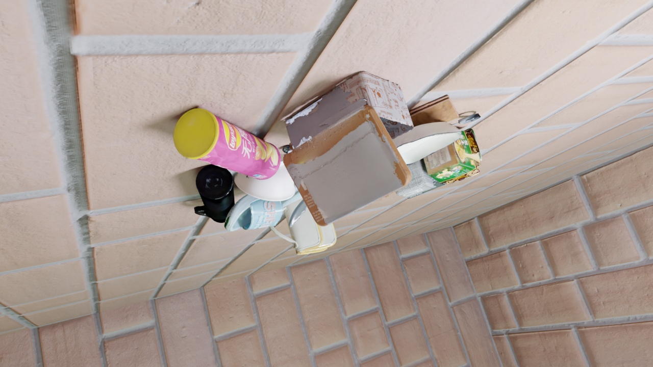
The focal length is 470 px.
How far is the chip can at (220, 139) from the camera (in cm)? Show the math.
Edge pixels: (176, 123), (275, 173)
Physical size parallel to the image plane ≈ 17.6 cm
Size in pixels = √((275 − 176)² + (173 − 123)²) = 111 px
Depth = focal length × physical size / size in pixels = 470 × 17.6 / 111 = 74.5 cm
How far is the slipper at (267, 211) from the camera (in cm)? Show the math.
Edge pixels: (233, 206), (301, 199)
Physical size parallel to the image plane ≈ 15.3 cm
Size in pixels = √((301 − 233)² + (206 − 199)²) = 68 px
Depth = focal length × physical size / size in pixels = 470 × 15.3 / 68 = 105.8 cm
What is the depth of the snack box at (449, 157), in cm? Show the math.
Edge pixels: (425, 168), (479, 149)
Physical size parallel to the image plane ≈ 13.4 cm
Size in pixels = √((479 − 425)² + (168 − 149)²) = 57 px
Depth = focal length × physical size / size in pixels = 470 × 13.4 / 57 = 110.5 cm
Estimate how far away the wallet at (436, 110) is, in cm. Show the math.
Edge pixels: (412, 122), (453, 105)
Physical size parallel to the image plane ≈ 8.9 cm
Size in pixels = √((453 − 412)² + (122 − 105)²) = 44 px
Depth = focal length × physical size / size in pixels = 470 × 8.9 / 44 = 95.1 cm
